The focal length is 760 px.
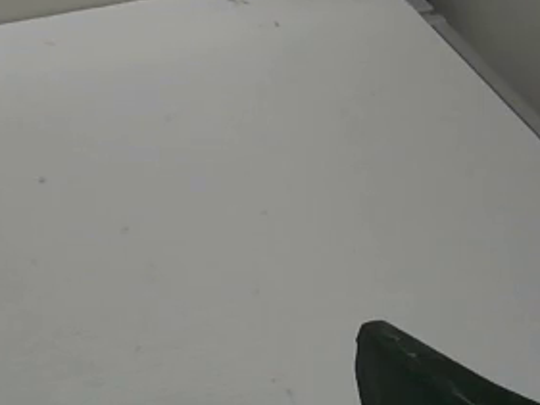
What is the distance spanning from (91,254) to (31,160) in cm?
8.2

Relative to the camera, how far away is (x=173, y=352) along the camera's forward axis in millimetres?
320

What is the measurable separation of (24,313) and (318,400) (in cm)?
13.5

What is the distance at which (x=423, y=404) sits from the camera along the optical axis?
0.113 m

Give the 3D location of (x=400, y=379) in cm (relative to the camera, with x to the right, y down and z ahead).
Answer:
(2.1, 2.8, 12.4)

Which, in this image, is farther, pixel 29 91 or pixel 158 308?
pixel 29 91

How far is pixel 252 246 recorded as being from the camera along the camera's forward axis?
1.208 ft

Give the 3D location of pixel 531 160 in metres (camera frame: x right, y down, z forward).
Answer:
(0.136, -0.022, 0.425)

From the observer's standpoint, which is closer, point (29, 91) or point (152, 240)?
point (152, 240)

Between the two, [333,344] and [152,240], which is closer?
[333,344]

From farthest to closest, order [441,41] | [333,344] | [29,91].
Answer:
[441,41], [29,91], [333,344]

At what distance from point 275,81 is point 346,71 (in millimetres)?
45

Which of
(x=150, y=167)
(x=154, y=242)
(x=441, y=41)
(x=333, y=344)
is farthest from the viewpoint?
(x=441, y=41)

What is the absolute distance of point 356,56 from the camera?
1.616 ft

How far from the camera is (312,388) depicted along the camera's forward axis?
0.311 metres

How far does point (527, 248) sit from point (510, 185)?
0.150ft

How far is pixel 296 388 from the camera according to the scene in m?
0.311

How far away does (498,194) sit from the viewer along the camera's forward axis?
1.324 ft

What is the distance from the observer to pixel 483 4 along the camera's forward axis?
0.569 m

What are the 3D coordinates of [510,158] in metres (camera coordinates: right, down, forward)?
(0.126, -0.023, 0.426)

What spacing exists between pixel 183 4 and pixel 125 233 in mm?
225

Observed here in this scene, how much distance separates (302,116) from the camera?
1.465ft

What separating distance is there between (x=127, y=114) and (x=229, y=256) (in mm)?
126
